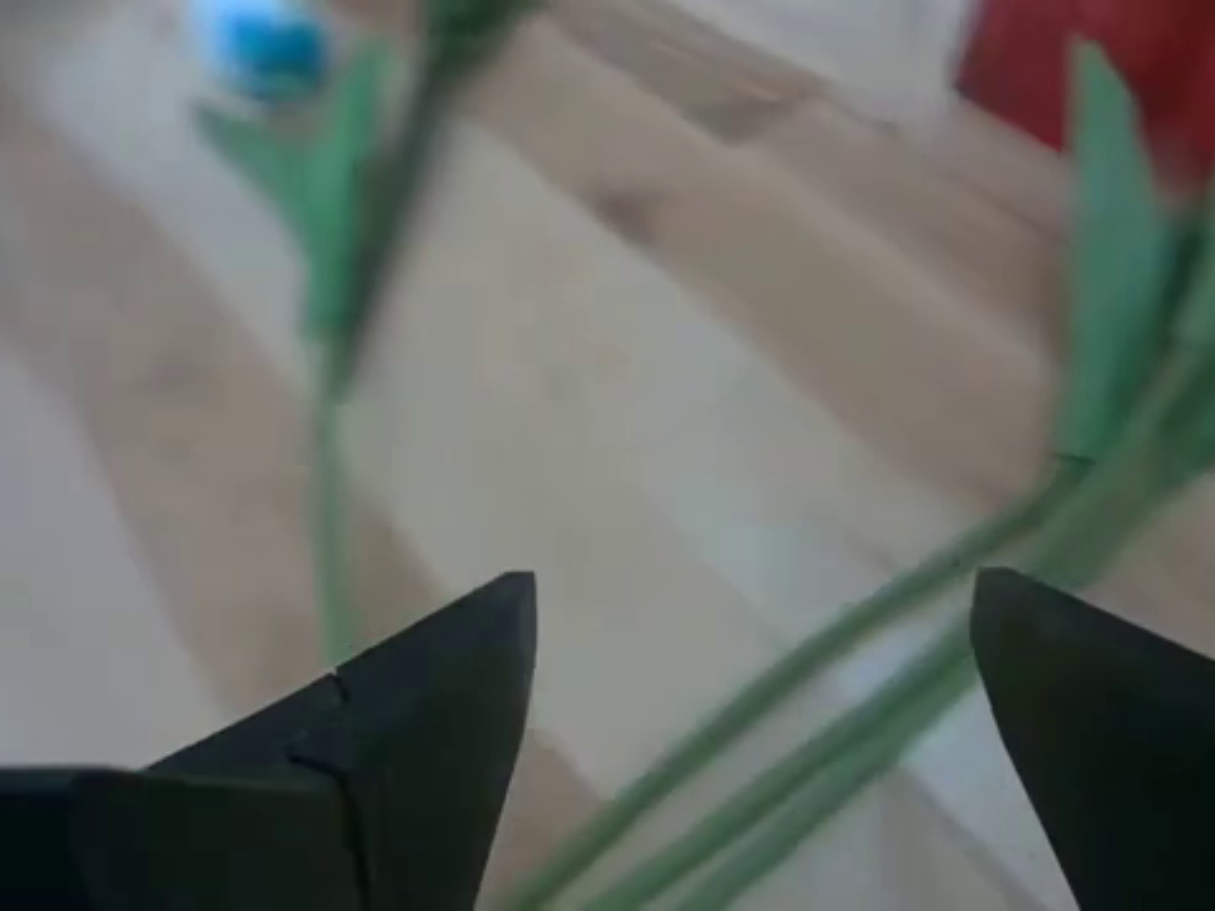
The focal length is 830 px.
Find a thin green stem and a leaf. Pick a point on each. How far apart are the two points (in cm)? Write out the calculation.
Thin green stem: pixel (920, 583), depth ≈ 15.8 cm
Leaf: pixel (1122, 241), depth ≈ 16.9 cm
Offset in the image plane ≈ 8.2 cm
Depth offset = 16.9 - 15.8 = 1.1 cm
Distance = sqrt(offset in the image plane^2 + depth offset^2) = sqrt(8.2^2 + 1.1^2) = 8.3 cm
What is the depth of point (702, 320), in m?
0.197
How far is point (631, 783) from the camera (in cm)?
14.5
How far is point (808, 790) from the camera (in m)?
0.141
